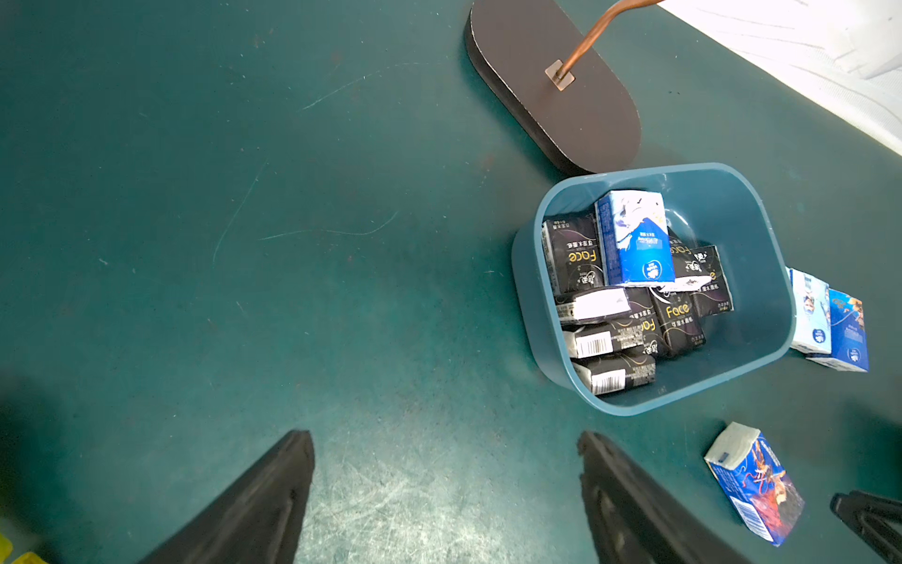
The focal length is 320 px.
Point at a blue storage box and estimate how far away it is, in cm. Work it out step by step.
Position in the image: (712, 202)
Endpoints: (523, 317), (779, 250)
Span in the image = √((779 - 523)² + (317 - 250)²) = 265 px
Actual span ≈ 23.5 cm
Depth = focal length · actual span / span in the image = 320 · 23.5 / 265 = 28.4 cm
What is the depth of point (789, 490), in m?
0.28
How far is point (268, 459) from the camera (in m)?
0.08
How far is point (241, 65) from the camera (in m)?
0.25
